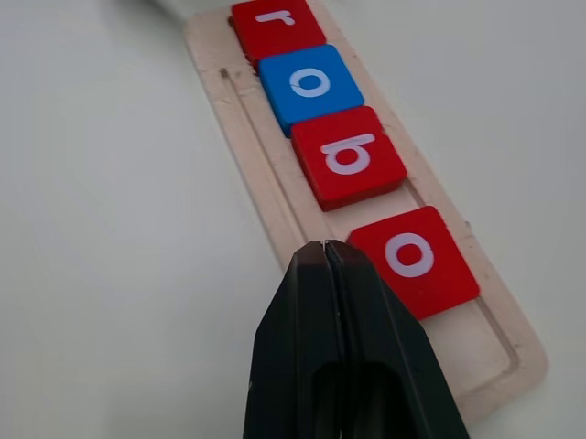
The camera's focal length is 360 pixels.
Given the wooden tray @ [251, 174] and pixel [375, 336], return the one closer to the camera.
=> I'd say pixel [375, 336].
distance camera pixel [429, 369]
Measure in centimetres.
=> Roughly 6.2 cm from the viewpoint.
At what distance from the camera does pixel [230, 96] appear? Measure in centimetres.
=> 12.6 cm or so.
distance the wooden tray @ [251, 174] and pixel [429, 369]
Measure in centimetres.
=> Close to 7.7 cm.
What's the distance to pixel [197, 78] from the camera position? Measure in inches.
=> I'd say 5.5 in.
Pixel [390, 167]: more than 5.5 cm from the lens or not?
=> yes
